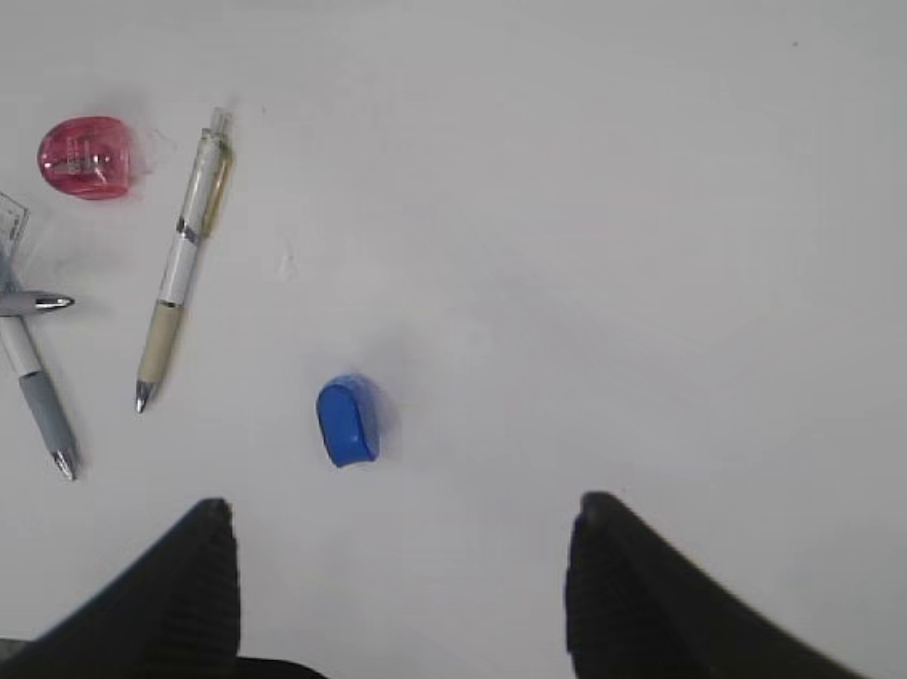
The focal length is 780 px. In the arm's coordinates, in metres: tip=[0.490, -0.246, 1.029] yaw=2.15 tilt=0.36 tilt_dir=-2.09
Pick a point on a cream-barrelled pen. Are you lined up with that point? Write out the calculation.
Cream-barrelled pen: pixel (180, 265)
Going straight down, the gripper lands at: (478, 354)
Error right in the picture ~ -0.141 m
Error up in the picture ~ 0.042 m
Picture right, in the arm's axes = (cos(yaw), sin(yaw)) = (cos(2.15), sin(2.15)) = (-0.547, 0.837)
Picture up, in the arm's axes = (-sin(yaw), cos(yaw)) = (-0.837, -0.547)
Move = error right * picture right + error up * picture up = -0.141 * (-0.547, 0.837) + 0.042 * (-0.837, -0.547) = (0.042, -0.141) m
Goal = tip + move = (0.490, -0.246) + (0.042, -0.141) = (0.532, -0.387) m
Length of the move = sqrt(0.042**2 + (-0.141)**2) = 0.147 m
Lined up (within 0.02 m)? 0.147 >= 0.02, so no
